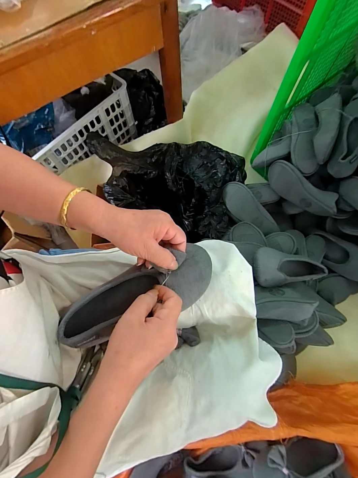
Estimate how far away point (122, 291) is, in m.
0.290
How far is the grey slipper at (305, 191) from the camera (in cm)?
69.4
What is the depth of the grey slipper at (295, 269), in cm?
56.3
